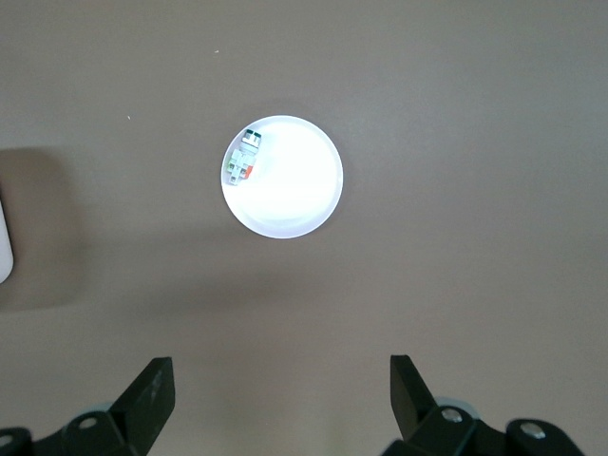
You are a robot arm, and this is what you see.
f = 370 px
What's the depth of the point at <360, 293> in this frame in cm?
The camera is separated from the point at <360, 293> by 60.1 cm.
What's the spatial distance between the point at <244, 282> and the point at <165, 427> in cm?
The actual distance between the point at <244, 282> and the point at <165, 427> is close to 29.6 cm.
How far does the point at <79, 154> lie from the point of view of this shot in cm?
From the viewpoint of this photo, the point at <79, 154> is 56.8 cm away.
Report the depth value at the point at <244, 282>. I need it in cm.
The estimated depth of the point at <244, 282> from the camera is 59.8 cm.
Need depth of the point at <394, 147> from the camera. I need it in cm.
The point at <394, 147> appears at a camera distance of 56.9 cm.
camera to the point at <165, 427> distance pls
I need it in cm.
The point at <165, 427> has a depth from the camera of 63.2 cm.
What is the Euclidean distance between the point at <333, 94> and the point at <394, 147> in cm?
Measured point to point, the point at <333, 94> and the point at <394, 147> are 12.4 cm apart.
